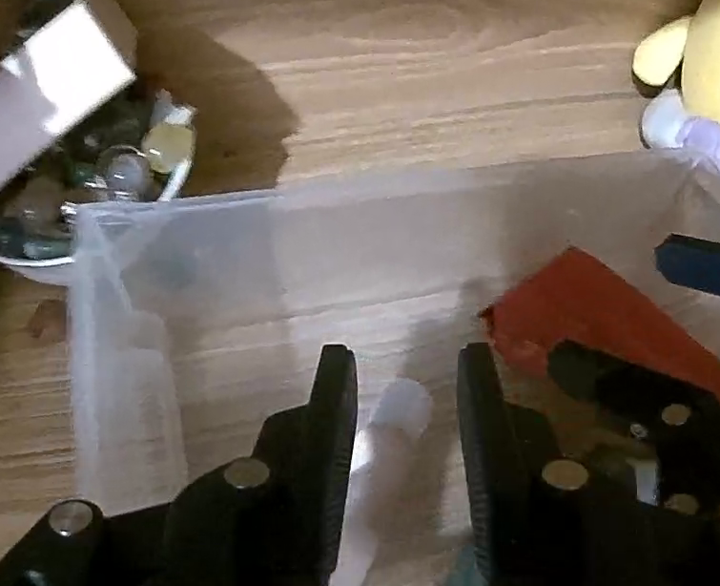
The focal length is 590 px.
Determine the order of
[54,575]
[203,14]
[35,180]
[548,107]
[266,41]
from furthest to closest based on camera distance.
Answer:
[548,107], [266,41], [203,14], [35,180], [54,575]

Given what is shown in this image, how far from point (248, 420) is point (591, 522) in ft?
0.553

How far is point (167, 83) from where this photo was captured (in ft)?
0.856

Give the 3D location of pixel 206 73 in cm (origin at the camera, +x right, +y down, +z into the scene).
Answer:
(-7.6, -10.4, 26.4)

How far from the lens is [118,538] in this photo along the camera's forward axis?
77 millimetres

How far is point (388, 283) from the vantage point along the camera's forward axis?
0.797 ft

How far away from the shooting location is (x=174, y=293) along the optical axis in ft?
0.693

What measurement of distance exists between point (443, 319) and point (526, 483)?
173mm

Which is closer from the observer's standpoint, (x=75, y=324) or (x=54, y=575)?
(x=54, y=575)

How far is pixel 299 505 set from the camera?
0.267ft

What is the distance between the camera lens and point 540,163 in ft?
0.671

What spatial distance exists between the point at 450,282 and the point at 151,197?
0.429 feet

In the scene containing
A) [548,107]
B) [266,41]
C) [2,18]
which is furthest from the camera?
[548,107]

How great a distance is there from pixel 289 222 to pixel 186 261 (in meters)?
0.039

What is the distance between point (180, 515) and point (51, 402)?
0.560 ft

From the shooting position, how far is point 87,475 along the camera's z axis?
4.98 inches

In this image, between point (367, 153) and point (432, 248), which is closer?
point (432, 248)

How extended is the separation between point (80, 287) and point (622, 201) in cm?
21.6

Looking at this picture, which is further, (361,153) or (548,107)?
(548,107)

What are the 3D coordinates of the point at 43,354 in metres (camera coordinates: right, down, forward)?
(-0.134, 0.030, 0.223)

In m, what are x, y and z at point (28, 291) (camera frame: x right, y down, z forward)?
(-0.151, 0.004, 0.236)

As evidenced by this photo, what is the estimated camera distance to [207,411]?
220 mm

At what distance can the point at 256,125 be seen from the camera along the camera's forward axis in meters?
0.298
